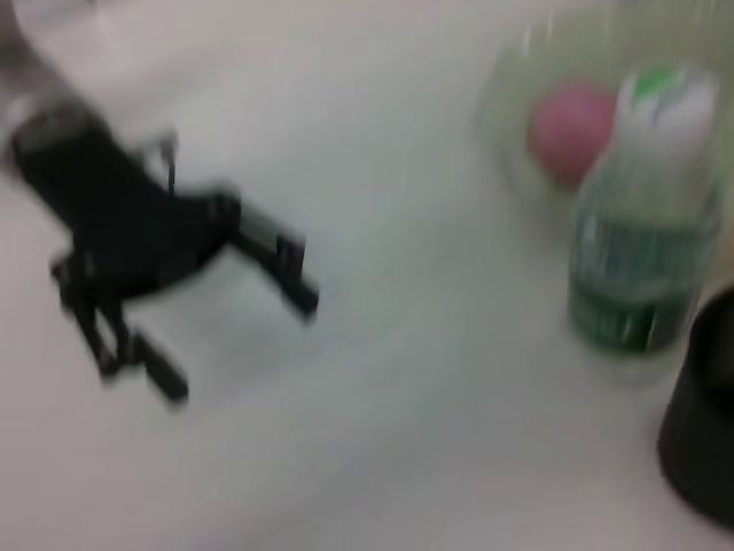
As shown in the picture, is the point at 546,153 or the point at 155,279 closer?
the point at 155,279

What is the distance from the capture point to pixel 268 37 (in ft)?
1.91

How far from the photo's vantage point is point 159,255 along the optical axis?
0.967 feet

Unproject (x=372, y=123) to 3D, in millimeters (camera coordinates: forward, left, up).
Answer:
(499, 2, 110)

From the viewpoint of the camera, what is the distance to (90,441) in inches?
15.64

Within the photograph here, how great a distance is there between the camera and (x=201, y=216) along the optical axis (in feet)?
1.01

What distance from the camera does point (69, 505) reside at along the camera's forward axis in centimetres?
37.8

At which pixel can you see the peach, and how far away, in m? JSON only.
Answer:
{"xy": [572, 129], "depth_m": 0.397}

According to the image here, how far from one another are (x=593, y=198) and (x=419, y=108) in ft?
0.80

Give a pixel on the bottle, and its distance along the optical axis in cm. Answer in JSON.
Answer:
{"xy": [637, 230], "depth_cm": 27.1}

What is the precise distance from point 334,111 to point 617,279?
0.28m

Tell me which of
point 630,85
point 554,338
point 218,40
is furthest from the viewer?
point 218,40

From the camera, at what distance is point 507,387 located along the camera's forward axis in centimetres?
36.7

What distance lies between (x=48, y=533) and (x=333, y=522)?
0.15 m

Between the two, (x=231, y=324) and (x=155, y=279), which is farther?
(x=231, y=324)

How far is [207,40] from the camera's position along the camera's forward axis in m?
0.59

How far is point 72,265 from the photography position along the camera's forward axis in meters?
0.30

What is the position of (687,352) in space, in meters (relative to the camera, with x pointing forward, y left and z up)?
(0.259, -0.115, -0.028)

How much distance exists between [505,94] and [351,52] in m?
0.16
